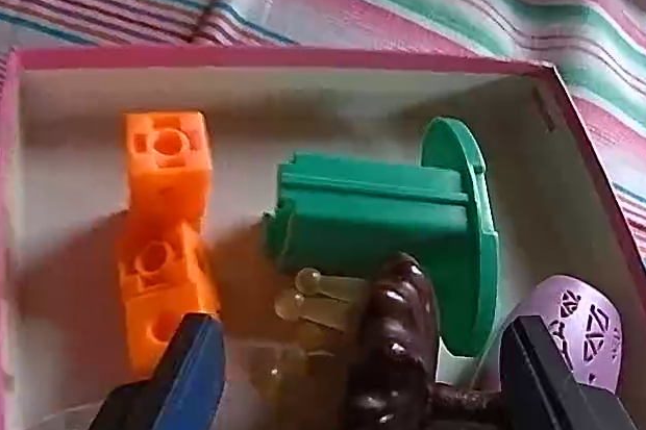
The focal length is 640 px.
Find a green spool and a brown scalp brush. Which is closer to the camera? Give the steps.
Green spool: at (387, 213), depth ≈ 16.5 cm
Brown scalp brush: at (387, 401), depth ≈ 11.6 cm
Compare the depths: 11.6 < 16.5
Closer: brown scalp brush
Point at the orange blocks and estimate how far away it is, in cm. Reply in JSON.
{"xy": [163, 224], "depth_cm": 15.5}
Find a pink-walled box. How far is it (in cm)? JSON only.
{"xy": [616, 224], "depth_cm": 20.3}
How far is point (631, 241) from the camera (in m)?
0.197
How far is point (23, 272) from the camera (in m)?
0.157
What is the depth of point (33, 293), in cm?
15.5
